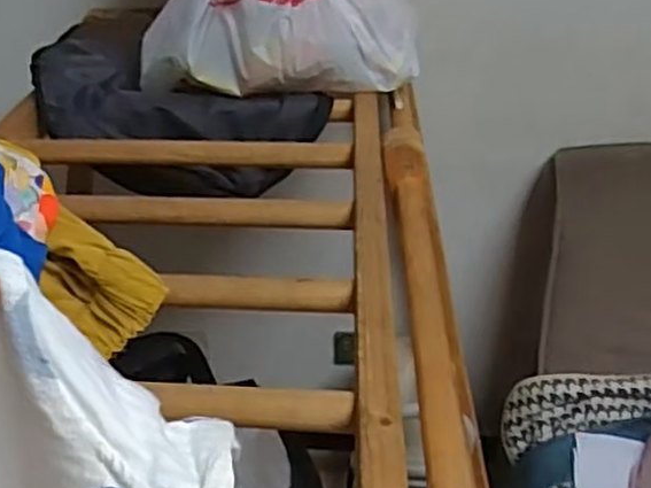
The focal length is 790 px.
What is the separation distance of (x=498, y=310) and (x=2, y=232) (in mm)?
1387

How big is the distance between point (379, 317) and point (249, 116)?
50.8 centimetres

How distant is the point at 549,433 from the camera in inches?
59.16

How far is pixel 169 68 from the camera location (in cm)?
101.7

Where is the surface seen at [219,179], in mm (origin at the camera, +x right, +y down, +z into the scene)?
(-139, -81, 1021)

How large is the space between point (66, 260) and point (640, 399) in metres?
1.25

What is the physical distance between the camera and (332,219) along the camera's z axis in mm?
779

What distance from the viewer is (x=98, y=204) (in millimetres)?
768

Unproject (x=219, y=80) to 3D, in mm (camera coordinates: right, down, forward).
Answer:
(-135, -201, 998)

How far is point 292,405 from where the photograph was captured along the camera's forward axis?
1.710 ft

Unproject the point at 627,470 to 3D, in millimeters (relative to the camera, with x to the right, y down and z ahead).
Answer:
(538, 410, 1454)

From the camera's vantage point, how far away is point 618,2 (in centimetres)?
161.3

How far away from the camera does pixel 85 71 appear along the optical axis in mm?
1059

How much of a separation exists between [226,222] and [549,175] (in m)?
0.97

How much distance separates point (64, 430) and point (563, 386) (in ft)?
4.63

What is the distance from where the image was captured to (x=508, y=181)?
5.730 ft

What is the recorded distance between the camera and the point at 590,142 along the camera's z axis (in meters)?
1.65
